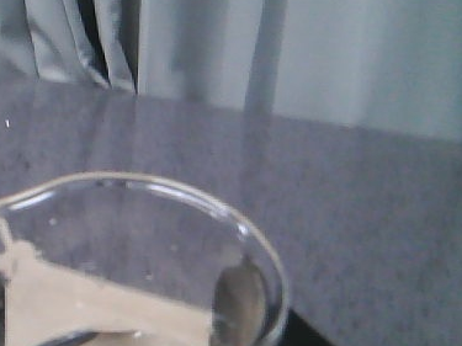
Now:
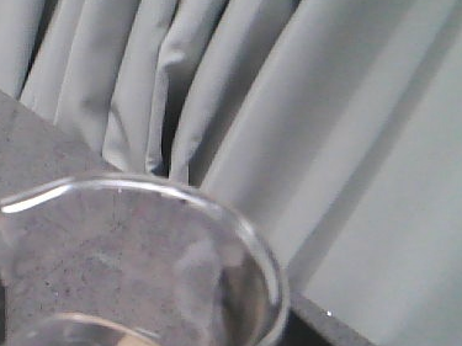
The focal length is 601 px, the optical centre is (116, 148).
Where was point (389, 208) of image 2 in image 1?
out of view
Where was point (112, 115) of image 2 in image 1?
[34, 32]
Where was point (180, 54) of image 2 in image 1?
out of view
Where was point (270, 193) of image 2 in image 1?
[204, 34]
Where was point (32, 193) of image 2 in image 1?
moved
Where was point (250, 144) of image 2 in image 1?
out of view
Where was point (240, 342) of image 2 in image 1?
on the gripper
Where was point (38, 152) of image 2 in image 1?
out of view
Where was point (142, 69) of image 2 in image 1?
out of view
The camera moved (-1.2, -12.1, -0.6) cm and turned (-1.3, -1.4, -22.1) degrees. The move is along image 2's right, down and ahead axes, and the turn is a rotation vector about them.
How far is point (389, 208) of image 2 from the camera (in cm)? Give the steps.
In image 1: out of view, so can't triangulate
Depth ≈ 52.8 cm
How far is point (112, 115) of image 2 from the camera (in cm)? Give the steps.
In image 1: (34, 32)
Lens distortion: small
Corrected for the turn = (34, 32) rotated by (1.3, 1.4, 22.1) degrees = (101, -1)
Parallax in y = -1 - 115 = -116 px
Pixels from centre = -1 - 148 = -149 px
Depth = (focal length * move down - pixels from centre * move ahead) / parallax = (601 * (-12.1) - (-149) * (-0.6)) / (-116) = (-7272.1 - 89.4) / (-116) = -7361.5 / (-116) = 63.5 cm
